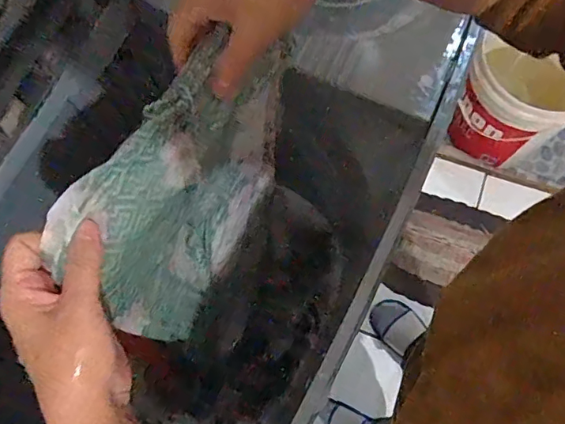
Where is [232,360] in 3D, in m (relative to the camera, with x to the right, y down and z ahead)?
(-0.057, 0.168, 0.565)

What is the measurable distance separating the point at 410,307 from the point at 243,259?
75.6cm

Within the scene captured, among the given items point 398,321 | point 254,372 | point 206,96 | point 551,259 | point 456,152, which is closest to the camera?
point 551,259

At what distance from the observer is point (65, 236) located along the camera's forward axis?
0.288 meters

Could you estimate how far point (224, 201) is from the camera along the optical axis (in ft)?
1.514

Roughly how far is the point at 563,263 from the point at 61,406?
282mm

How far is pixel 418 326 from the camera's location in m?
1.195

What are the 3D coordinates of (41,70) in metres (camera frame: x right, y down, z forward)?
(-0.197, -0.116, 0.406)

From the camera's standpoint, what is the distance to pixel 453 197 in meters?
1.290

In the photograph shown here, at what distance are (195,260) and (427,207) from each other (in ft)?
3.059

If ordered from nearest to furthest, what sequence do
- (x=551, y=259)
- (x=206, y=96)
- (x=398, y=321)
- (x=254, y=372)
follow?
1. (x=551, y=259)
2. (x=206, y=96)
3. (x=254, y=372)
4. (x=398, y=321)

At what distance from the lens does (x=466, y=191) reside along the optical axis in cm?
126.9

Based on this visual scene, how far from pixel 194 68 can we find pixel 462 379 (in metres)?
0.246

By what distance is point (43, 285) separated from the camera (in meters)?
0.281

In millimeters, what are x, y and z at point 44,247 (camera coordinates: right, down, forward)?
(-136, 21, 284)

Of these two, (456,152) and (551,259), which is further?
(456,152)

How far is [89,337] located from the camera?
265 millimetres

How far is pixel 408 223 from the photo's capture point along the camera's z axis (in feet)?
4.152

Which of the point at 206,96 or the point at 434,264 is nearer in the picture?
the point at 206,96

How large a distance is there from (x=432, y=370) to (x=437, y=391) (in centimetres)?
1.3

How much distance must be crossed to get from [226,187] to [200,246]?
64mm

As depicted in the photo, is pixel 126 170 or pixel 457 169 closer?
pixel 126 170

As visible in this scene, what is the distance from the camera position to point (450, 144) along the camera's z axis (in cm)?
135.4
